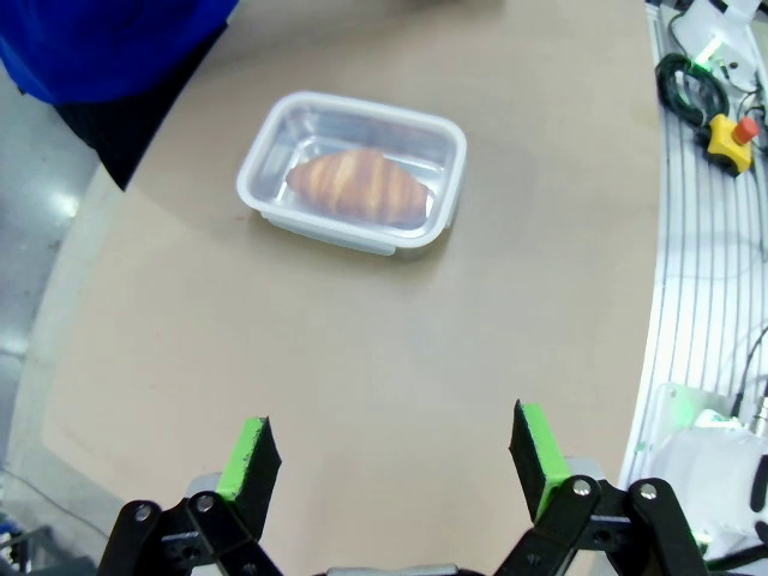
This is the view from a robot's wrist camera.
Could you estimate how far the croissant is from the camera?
Approximately 15.4 inches

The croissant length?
Approximately 5.3 inches

